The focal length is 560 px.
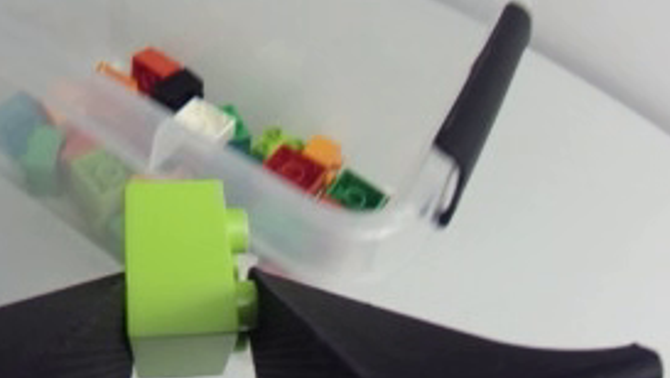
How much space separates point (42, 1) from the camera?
30.7 cm

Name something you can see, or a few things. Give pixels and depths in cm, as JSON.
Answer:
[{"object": "lime brick", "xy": [185, 254], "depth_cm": 9.2}]

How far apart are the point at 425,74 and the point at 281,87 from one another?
0.097m

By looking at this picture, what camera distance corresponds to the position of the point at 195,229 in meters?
0.095

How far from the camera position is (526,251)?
37.5 cm

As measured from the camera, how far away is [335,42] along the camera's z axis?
0.306 metres

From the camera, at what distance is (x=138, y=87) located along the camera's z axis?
370 mm

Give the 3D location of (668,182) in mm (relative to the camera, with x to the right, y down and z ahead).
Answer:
(320, 2, 461)

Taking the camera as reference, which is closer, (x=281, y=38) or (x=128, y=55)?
(x=281, y=38)

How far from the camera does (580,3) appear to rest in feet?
1.618

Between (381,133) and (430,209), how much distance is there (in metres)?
0.181

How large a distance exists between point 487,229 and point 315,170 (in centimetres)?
13.8

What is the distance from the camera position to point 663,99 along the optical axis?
506 millimetres

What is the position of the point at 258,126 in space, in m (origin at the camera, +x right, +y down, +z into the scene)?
(-0.051, -0.042, 0.370)

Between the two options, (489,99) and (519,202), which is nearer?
(489,99)

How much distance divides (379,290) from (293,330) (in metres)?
0.262

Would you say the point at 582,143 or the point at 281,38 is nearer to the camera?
the point at 281,38

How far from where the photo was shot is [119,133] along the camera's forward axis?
148 millimetres
